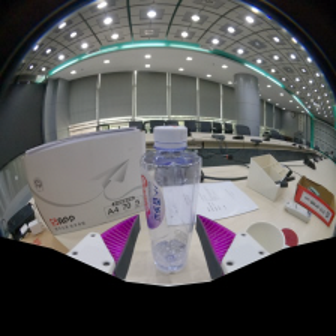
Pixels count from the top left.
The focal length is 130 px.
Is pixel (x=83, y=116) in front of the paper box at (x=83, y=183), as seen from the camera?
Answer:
nope
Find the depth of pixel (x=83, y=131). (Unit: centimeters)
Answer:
Close to 395.9cm.
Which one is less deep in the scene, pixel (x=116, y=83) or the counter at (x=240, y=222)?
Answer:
I'd say the counter at (x=240, y=222).
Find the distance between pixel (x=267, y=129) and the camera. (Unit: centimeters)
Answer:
Approximately 666.9cm.
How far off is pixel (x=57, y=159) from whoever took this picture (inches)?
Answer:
Around 7.1in.
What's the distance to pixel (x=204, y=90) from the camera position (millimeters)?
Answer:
About 4932mm.
